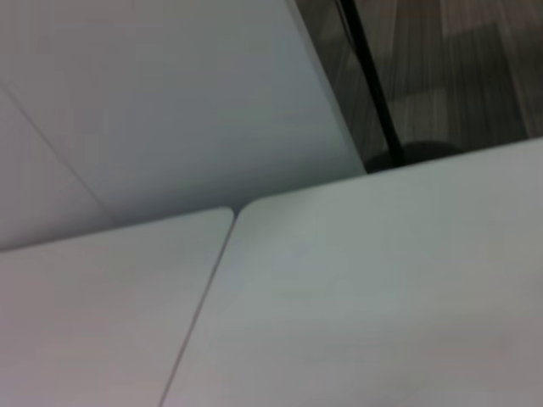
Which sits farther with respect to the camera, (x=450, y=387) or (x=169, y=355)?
(x=169, y=355)

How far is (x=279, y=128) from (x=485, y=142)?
3.837 feet

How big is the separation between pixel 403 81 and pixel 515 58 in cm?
41.6

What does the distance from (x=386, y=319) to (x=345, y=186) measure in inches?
8.05

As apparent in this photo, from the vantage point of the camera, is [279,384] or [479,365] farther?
[279,384]

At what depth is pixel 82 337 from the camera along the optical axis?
1.991ft

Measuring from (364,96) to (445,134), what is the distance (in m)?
0.541

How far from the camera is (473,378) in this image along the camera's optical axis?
14.36 inches

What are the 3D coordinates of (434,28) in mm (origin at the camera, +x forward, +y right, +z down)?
(2344, 760, -802)

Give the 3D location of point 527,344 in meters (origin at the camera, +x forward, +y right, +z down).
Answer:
(0.365, 0.183, 0.097)

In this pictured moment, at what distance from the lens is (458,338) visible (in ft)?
1.287

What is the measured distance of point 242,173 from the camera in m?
0.696

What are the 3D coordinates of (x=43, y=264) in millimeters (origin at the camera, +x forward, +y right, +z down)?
(790, -336, 89)

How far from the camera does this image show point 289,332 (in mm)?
471

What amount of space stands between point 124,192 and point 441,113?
4.568 ft

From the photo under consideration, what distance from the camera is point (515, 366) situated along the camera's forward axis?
1.173 ft

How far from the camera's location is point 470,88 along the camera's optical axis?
6.104 ft

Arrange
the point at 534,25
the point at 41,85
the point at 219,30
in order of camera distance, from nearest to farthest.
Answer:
the point at 219,30 → the point at 41,85 → the point at 534,25

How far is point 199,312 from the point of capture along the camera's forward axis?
0.548m

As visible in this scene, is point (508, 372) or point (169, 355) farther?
point (169, 355)

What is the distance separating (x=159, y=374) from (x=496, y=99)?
1600 mm

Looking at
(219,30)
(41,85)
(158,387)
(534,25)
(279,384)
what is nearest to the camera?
(279,384)

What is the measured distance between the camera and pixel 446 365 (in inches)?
15.01
